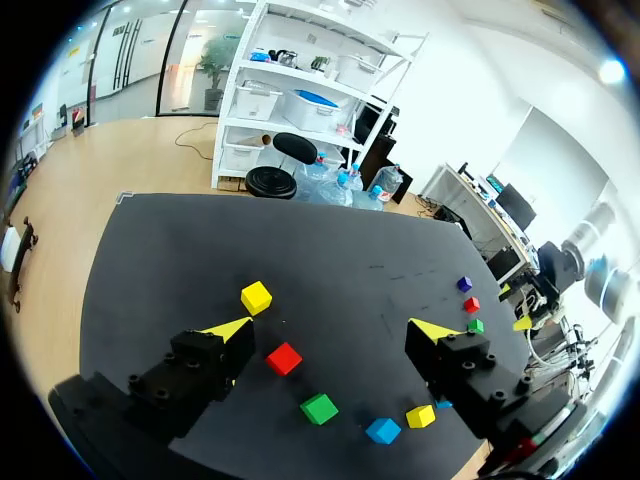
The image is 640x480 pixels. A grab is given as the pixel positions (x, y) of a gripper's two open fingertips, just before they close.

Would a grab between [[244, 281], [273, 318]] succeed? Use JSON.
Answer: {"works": true}

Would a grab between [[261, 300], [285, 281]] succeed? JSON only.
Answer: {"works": false, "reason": "finger_hits_object"}

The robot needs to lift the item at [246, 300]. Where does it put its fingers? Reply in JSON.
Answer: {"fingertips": [[236, 293], [274, 310]]}

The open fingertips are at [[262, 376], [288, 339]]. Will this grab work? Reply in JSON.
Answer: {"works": true}

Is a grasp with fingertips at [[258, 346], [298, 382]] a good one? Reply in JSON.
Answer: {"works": true}

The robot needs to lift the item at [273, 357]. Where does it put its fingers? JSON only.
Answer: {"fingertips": [[267, 347], [296, 375]]}

